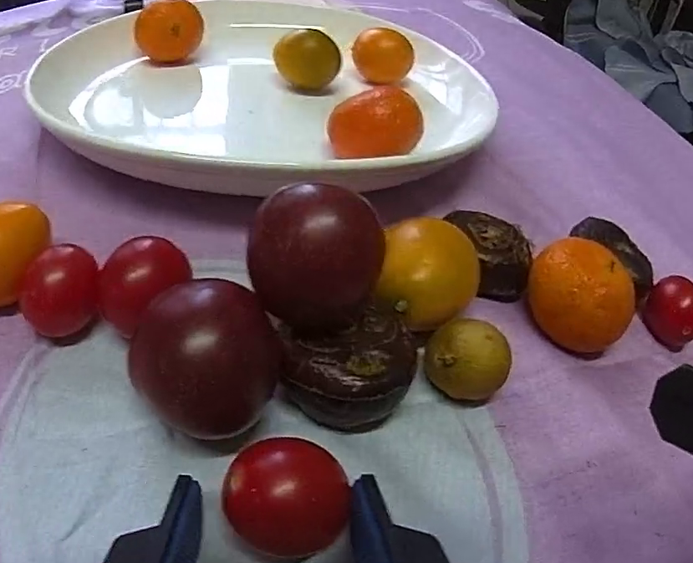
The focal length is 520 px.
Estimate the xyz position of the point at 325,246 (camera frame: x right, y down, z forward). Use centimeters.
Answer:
(-0.5, -0.9, 12.7)

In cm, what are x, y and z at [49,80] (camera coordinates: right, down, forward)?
(-15.4, -11.7, 23.2)

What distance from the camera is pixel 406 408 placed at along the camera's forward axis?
0.506 feet

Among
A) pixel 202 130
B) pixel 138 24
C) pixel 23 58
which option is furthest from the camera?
pixel 23 58

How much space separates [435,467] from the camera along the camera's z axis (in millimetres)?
141

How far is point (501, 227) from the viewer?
0.20 m

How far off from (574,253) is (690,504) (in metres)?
0.10

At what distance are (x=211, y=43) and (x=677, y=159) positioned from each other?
36.8 cm

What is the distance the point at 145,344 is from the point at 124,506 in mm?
44

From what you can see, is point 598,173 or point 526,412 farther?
point 598,173

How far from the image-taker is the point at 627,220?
259 millimetres

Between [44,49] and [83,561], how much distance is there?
0.37 metres

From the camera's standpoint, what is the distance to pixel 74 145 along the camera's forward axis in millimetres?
183

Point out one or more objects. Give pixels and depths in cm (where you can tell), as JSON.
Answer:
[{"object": "small red cherry tomato", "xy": [286, 499], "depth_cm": 10.2}, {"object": "white oval plate", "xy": [114, 125]}]

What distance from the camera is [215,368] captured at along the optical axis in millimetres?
116

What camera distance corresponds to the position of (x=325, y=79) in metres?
0.28

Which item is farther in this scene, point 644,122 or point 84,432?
point 644,122

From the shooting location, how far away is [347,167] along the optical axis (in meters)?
0.18
